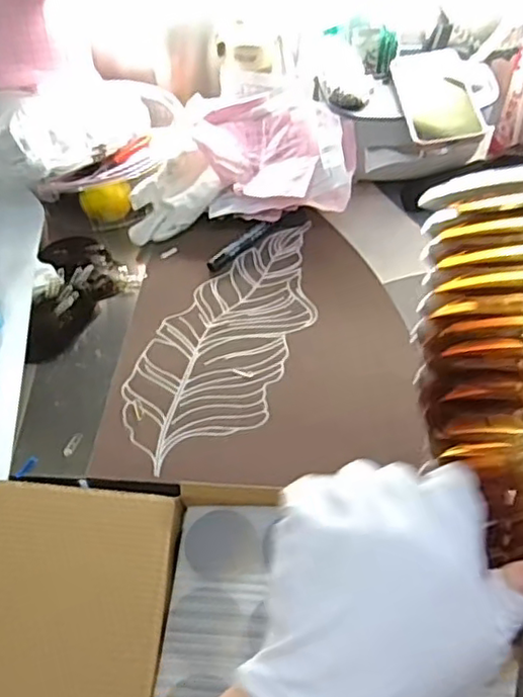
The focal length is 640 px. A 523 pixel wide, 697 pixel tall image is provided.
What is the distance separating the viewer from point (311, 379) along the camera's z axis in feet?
2.150

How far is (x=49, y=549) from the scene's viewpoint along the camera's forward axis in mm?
532

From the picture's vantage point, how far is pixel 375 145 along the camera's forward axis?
81.1cm

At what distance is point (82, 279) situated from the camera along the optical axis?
2.498 ft

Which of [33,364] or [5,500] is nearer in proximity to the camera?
[5,500]

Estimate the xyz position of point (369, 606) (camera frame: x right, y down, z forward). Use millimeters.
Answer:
(41, 99, 239)

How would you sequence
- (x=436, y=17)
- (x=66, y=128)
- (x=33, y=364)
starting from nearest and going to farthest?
1. (x=33, y=364)
2. (x=66, y=128)
3. (x=436, y=17)

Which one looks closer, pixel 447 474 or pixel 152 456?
pixel 447 474

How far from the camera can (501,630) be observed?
235mm

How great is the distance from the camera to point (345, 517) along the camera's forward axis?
0.258 m

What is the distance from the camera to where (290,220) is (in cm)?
82.7

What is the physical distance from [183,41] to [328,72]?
303mm

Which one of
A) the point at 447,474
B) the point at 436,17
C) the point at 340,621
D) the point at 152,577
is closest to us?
the point at 340,621

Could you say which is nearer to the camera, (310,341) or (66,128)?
(310,341)

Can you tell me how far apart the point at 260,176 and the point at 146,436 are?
0.359 metres

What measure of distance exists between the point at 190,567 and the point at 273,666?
32.7 cm

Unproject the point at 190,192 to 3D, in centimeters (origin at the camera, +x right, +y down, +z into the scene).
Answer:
(-8.6, -18.3, 79.8)

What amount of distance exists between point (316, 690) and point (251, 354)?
47.5cm

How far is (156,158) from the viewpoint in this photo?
2.690ft

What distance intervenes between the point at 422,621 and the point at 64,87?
2.758ft

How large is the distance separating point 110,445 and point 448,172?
1.736 ft

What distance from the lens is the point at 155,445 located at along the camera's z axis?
24.12 inches

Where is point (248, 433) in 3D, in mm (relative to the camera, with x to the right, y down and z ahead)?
(-13, 85, 624)
